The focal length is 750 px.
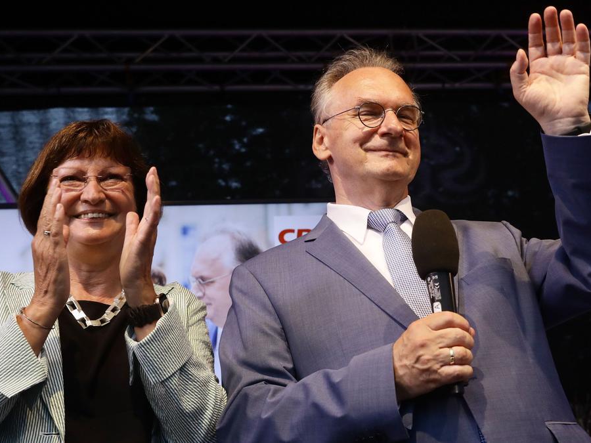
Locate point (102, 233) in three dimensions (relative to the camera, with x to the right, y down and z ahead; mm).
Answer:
(-550, 34, 2132)

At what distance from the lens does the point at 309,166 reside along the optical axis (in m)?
5.48

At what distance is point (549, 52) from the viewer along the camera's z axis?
6.30 feet

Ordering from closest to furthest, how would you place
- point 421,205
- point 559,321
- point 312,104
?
point 559,321, point 312,104, point 421,205

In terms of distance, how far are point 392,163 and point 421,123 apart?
22cm

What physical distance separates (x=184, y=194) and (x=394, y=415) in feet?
13.0

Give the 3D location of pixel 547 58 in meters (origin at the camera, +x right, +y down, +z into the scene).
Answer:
(0.64, -0.41, 1.90)

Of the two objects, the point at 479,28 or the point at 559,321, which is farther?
the point at 479,28

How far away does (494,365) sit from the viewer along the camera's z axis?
1.77 meters

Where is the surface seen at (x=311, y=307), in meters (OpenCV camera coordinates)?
(0.04, 0.22, 1.91)

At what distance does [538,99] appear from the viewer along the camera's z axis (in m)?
1.84

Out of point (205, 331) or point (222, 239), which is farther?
point (222, 239)

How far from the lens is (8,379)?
173 centimetres

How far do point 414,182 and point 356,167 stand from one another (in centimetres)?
340

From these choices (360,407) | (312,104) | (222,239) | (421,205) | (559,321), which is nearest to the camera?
(360,407)

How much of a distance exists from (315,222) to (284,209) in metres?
0.18

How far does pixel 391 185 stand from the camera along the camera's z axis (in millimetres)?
2143

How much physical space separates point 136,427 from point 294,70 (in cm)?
436

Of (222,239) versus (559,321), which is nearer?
(559,321)

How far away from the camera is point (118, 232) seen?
2.18 metres

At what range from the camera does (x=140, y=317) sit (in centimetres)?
187

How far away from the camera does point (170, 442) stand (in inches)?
75.5

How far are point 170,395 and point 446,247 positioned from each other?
2.50ft
